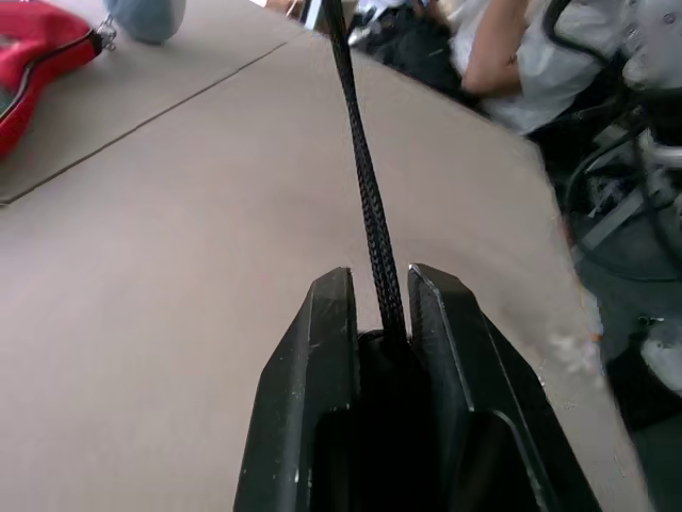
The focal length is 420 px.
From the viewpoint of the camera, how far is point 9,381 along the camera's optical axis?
15.3cm

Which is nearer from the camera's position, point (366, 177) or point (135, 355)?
point (366, 177)

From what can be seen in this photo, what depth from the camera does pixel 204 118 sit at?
0.338m

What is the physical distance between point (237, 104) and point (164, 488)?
12.37 inches

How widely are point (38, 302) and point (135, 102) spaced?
7.75 inches

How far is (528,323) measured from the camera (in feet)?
1.056

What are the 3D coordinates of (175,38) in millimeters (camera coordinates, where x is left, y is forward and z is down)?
(168, 416, -219)

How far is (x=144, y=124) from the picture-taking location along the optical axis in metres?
0.307

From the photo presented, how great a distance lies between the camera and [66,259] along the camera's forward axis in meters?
0.201

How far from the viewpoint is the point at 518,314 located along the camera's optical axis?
325mm

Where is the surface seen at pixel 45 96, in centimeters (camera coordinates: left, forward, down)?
(20.5, 28.5, -11.0)

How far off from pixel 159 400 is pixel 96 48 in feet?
1.015

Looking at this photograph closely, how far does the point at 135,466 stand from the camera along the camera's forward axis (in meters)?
0.151

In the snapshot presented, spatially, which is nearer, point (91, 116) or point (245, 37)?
point (91, 116)

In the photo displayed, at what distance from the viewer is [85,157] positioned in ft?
0.849

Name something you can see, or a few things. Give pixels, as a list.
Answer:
- cord [368, 192]

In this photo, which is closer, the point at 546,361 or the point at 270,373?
the point at 270,373

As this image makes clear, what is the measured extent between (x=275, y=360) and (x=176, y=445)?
122mm
